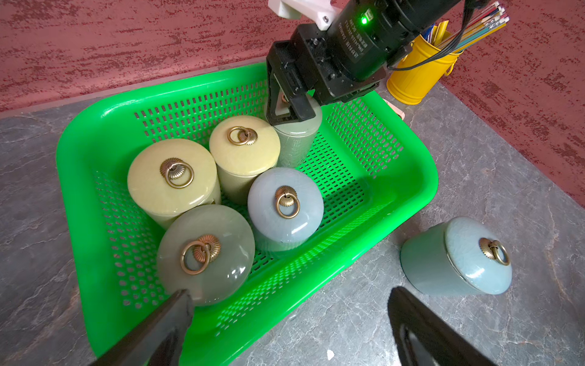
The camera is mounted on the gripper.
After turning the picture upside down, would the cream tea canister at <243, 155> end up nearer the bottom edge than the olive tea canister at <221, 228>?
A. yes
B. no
A
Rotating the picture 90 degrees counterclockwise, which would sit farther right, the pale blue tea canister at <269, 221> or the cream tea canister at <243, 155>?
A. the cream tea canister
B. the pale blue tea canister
B
